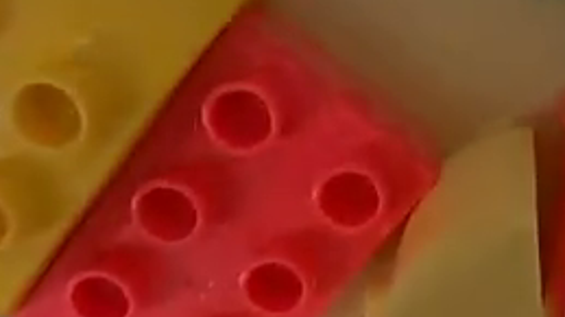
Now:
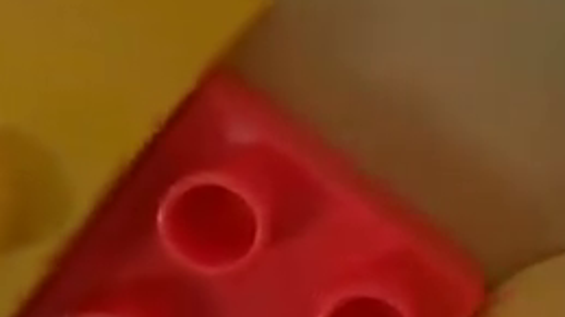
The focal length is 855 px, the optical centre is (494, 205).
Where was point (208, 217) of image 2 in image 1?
[237, 113]
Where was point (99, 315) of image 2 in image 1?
[164, 182]
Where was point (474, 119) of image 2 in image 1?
[432, 44]
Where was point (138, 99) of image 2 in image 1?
[188, 30]
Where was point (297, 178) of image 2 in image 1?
[300, 86]
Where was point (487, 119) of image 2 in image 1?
[442, 45]
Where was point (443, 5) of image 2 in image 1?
out of view
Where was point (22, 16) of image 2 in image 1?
out of view
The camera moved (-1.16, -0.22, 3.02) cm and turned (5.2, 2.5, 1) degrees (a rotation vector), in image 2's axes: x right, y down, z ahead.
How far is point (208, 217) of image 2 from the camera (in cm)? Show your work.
Same point in image 1: (237, 113)
Lens distortion: small
With the camera's turn undone = (237, 113) rotated by (-5.2, -2.5, -1) degrees = (196, 195)
Shift in y = 195 - 217 = -22 px
Pixels from centre = 195 - 205 = -10 px
Depth = (focal length * move down - pixels from centre * move ahead) / shift = (855 * (-0.22) - (-10) * 3.02) / (-22) = (-188.1 - (-30.2)) / (-22) = -157.9 / (-22) = 7.2 cm
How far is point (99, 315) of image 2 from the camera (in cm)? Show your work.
Same point in image 1: (164, 182)
Lens distortion: small
With the camera's turn undone = (164, 182) rotated by (-5.2, -2.5, -1) degrees = (120, 266)
Shift in y = 266 - 315 = -49 px
Pixels from centre = 266 - 205 = 61 px
Depth = (focal length * move down - pixels from centre * move ahead) / shift = (855 * (-0.22) - 61 * 3.02) / (-49) = (-188.1 - 184.22) / (-49) = -372.32 / (-49) = 7.6 cm
